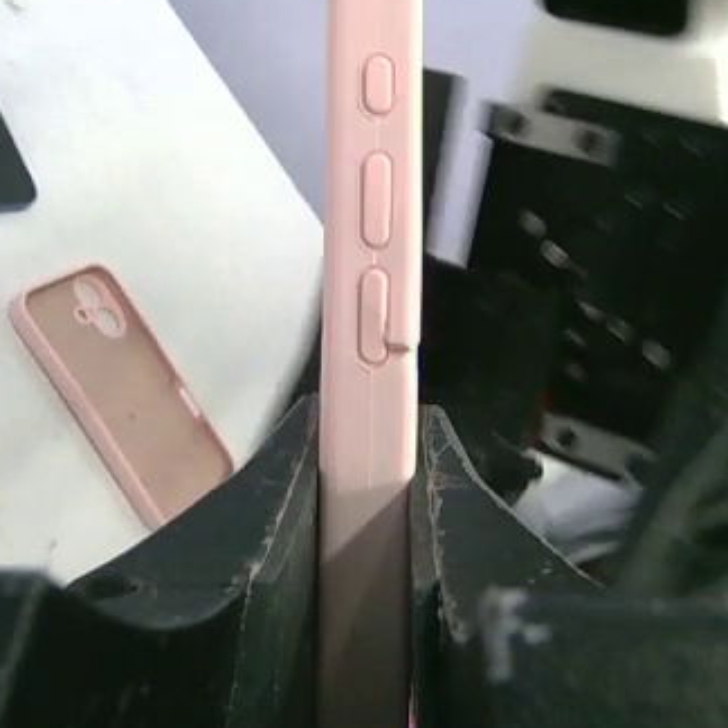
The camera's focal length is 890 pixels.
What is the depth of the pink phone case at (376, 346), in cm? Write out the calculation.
True span ≈ 1.2 cm
Edges: (322, 345), (416, 347)
Apparent span = √((416 − 322)² + (347 − 345)²) = 94 px
Distance = focal length × true span / apparent span = 890 × 1.2 / 94 = 11.4 cm
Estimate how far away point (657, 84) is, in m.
0.220
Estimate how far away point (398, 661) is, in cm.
10.5
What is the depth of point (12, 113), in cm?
51.5
